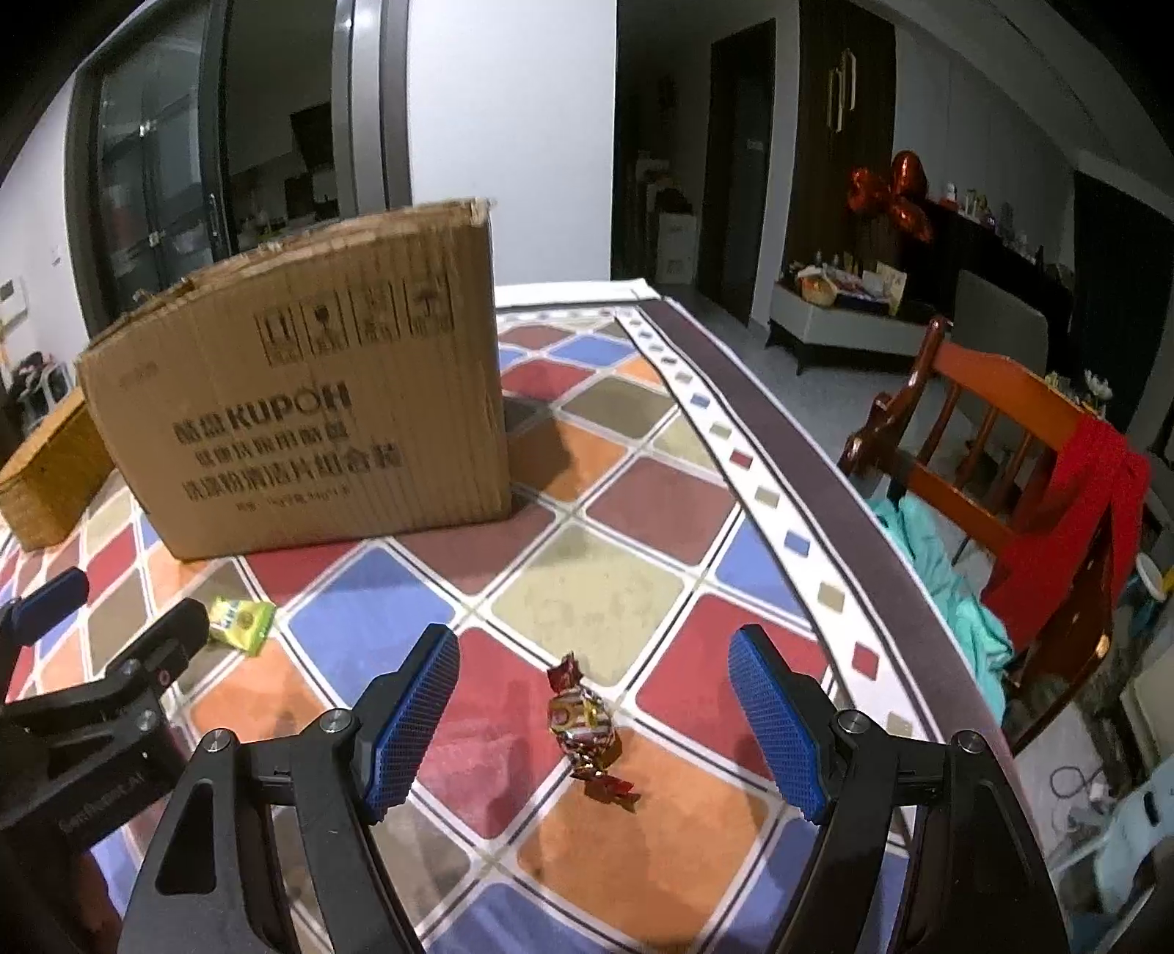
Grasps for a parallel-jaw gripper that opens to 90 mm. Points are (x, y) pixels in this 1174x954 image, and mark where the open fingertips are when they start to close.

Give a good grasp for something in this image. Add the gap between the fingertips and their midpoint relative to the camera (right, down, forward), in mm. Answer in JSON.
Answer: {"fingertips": [[524, 747], [633, 708]], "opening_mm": 43, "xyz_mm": [-5, 81, 150]}

